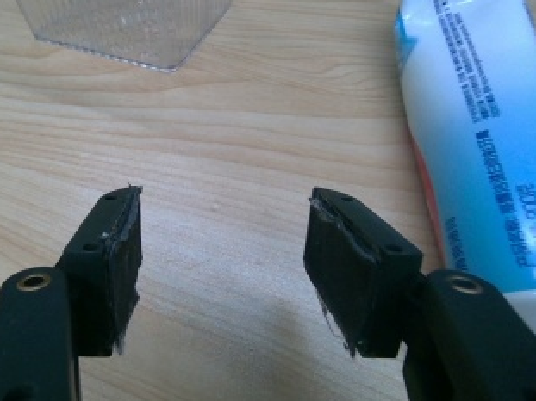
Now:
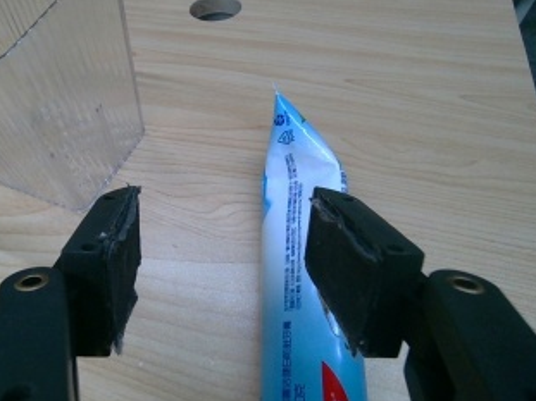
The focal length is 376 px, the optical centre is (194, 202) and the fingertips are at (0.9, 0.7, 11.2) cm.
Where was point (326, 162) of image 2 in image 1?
out of view
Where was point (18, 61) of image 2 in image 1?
out of view
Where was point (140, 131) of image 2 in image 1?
[227, 2]
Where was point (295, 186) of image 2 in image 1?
[449, 18]
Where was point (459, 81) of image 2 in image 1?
out of view
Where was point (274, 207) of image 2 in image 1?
[424, 41]
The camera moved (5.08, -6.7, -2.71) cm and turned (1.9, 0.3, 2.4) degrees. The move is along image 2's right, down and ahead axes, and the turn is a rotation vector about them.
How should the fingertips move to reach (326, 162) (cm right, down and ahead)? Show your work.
Match in image 1: out of view, so can't triangulate
Depth ≈ 17.6 cm
Right of the camera = (x - centre x) × depth / focal length = (326 - 194) × 17.6 / 376 = 6.2 cm
Down from the camera = (y - centre y) × depth / focal length = (162 - 202) × 17.6 / 376 = -1.9 cm
From the fingertips = (right, down, depth) - fingertips = (6.2, -1.9, 17.6) - (0.9, 0.7, 11.2) = (5.3, -2.6, 6.4) cm
Is that point where the fingertips would close? no
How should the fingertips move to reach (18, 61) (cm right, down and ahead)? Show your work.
Match in image 1: out of view, so can't triangulate
Depth ≈ 14.3 cm
Right of the camera = (x - centre x) × depth / focal length = (18 - 194) × 14.3 / 376 = -6.7 cm
Down from the camera = (y - centre y) × depth / focal length = (61 - 202) × 14.3 / 376 = -5.4 cm
From the fingertips = (right, down, depth) - fingertips = (-6.7, -5.4, 14.3) - (0.9, 0.7, 11.2) = (-7.6, -6.1, 3.1) cm
Is that point where the fingertips would close? no
